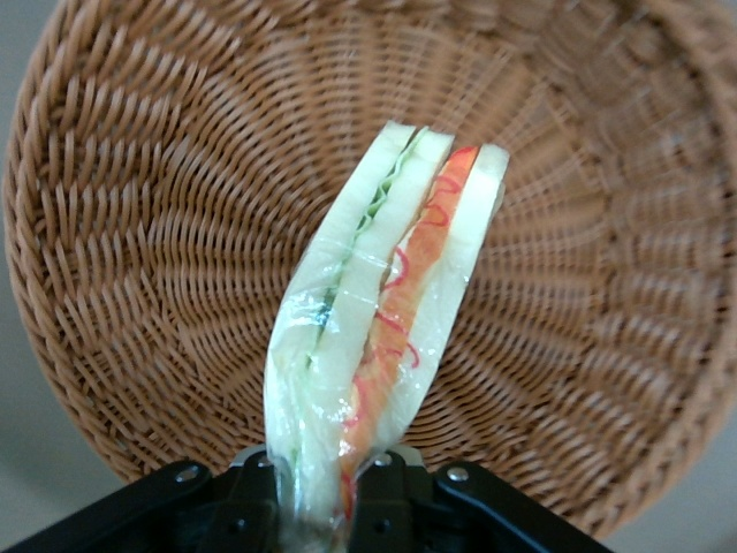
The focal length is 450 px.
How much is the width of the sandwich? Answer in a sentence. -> It measures about 0.050 metres.
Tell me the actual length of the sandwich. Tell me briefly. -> Roughly 0.129 metres at its longest.
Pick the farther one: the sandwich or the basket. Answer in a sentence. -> The basket is deeper.
